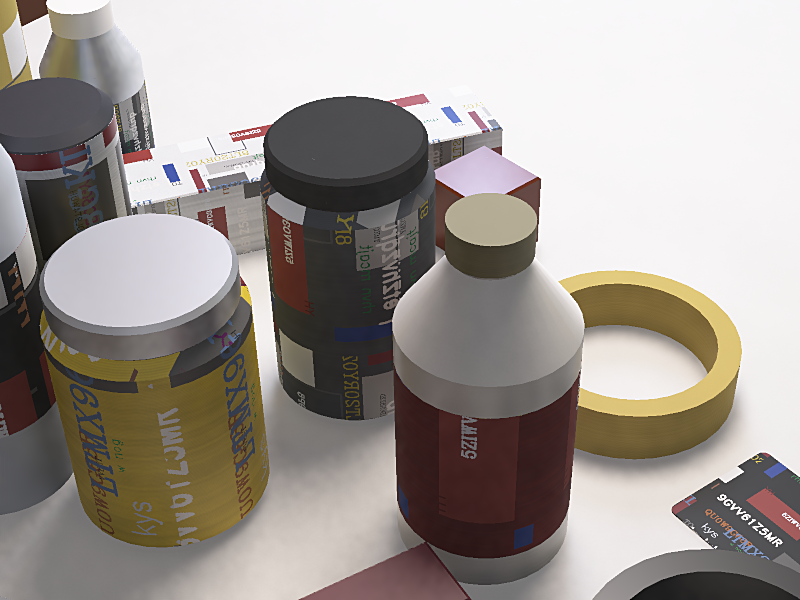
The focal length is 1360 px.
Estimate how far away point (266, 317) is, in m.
0.632
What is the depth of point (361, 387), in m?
0.557
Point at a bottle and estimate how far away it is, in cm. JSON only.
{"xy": [486, 397], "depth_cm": 44.7}
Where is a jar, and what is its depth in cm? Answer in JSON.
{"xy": [156, 378], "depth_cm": 46.4}
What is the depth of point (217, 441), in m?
0.494
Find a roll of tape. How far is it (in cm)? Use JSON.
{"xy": [674, 321], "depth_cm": 60.8}
